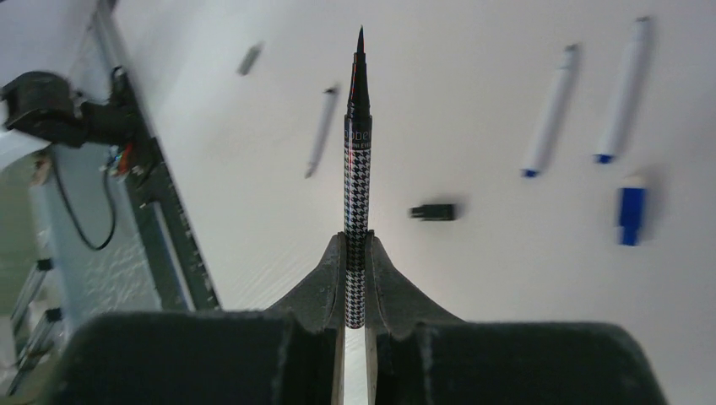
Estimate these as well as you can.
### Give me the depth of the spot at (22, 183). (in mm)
Approx. 826 millimetres

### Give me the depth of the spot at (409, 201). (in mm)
Approx. 296 millimetres

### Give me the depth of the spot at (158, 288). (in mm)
Approx. 522 millimetres

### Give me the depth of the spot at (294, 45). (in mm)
Approx. 379 millimetres

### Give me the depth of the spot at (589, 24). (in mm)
Approx. 227 millimetres

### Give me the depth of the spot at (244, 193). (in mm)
Approx. 418 millimetres

